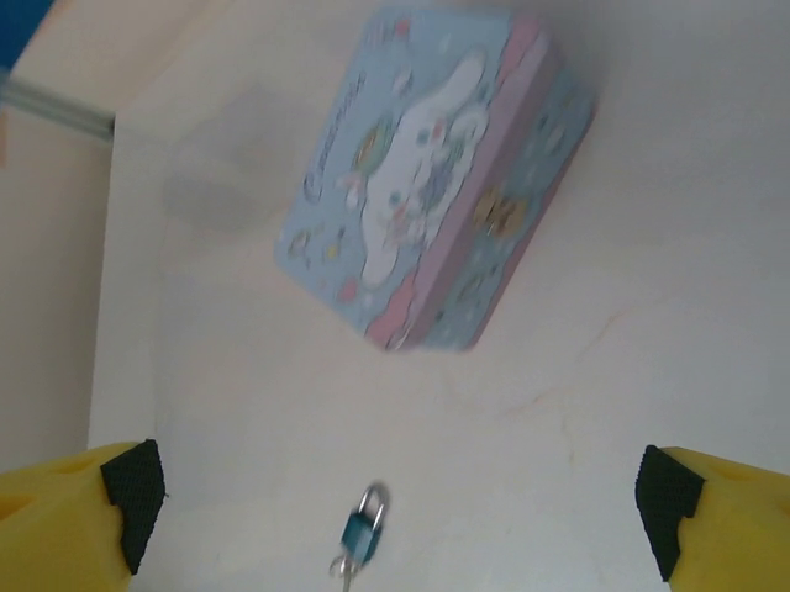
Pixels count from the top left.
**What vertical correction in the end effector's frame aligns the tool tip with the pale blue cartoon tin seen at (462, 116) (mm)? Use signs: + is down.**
-45

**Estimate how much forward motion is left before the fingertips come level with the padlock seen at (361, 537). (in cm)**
14.8

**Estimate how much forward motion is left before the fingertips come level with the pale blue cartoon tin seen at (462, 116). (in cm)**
18.2

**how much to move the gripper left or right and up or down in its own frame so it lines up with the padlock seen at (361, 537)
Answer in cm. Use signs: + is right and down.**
(-2.4, +21.7)

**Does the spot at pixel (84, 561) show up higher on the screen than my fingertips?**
no

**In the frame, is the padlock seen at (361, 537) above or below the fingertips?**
below

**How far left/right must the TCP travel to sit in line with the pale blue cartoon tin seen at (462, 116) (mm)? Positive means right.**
+31

